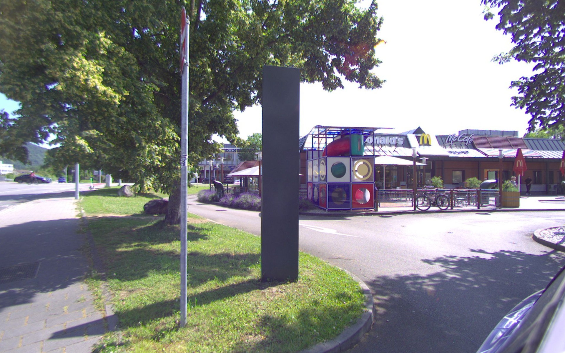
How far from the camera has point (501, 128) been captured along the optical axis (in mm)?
30132

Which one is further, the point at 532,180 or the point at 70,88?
the point at 532,180

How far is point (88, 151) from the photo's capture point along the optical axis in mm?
3389

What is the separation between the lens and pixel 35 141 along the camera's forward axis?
3675mm

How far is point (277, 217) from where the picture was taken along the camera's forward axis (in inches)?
481

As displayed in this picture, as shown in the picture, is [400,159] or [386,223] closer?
[386,223]

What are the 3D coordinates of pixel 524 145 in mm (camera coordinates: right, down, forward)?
(22886, -2519, 27210)

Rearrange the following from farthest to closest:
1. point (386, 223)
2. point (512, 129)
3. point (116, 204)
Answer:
point (512, 129) → point (116, 204) → point (386, 223)

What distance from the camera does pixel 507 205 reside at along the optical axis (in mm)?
15345

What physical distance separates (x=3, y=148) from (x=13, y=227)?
5.90 meters

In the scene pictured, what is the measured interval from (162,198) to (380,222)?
64.6ft

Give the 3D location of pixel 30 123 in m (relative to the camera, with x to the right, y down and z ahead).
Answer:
(-3.19, -0.61, 3.74)

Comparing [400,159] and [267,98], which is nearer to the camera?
[267,98]

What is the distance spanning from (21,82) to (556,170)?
38.9 meters

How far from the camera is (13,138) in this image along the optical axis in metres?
3.60

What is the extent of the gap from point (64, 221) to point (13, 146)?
6169mm

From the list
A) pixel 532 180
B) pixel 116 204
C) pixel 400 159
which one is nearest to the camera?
pixel 116 204

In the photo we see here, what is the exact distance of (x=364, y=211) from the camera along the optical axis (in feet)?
44.3

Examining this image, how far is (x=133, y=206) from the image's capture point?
12.8m

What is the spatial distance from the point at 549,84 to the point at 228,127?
8.49 meters

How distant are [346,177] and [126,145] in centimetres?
1076

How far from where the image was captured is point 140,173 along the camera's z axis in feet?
13.8

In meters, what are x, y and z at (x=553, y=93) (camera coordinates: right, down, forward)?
(7.26, -2.02, 7.70)
